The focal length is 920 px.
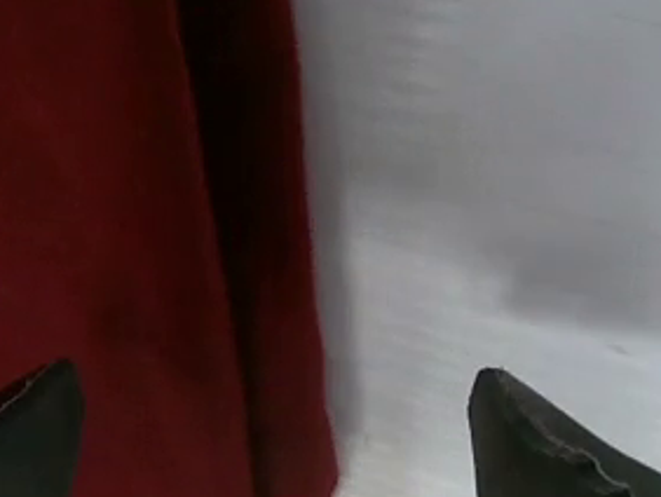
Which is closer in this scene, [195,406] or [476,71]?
[476,71]

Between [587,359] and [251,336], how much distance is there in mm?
61

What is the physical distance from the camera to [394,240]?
161mm

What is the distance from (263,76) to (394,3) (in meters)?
0.023

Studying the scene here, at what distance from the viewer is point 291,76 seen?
14.7 centimetres

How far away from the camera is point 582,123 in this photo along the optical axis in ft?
0.461

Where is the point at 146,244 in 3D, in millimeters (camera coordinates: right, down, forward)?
(-33, -1, 163)

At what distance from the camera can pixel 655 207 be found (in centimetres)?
14.4

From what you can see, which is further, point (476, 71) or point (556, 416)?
point (476, 71)

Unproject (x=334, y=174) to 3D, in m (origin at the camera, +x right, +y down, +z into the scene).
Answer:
(0.001, -0.013, 0.158)

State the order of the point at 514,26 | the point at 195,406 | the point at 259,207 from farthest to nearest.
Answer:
1. the point at 195,406
2. the point at 259,207
3. the point at 514,26

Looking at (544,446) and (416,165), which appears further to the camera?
(416,165)

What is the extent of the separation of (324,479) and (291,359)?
1.28 inches

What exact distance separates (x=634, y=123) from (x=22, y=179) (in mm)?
104

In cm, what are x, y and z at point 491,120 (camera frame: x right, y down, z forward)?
(2.5, -2.0, 14.5)

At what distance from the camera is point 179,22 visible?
14.3 cm

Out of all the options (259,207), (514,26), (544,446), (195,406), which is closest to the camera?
(544,446)

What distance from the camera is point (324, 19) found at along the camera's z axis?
5.68 inches

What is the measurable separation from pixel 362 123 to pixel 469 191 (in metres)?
0.021

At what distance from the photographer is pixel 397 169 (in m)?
0.154

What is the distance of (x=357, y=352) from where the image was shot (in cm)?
17.8

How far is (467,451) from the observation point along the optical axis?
18.3 centimetres

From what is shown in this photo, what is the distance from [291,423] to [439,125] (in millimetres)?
68
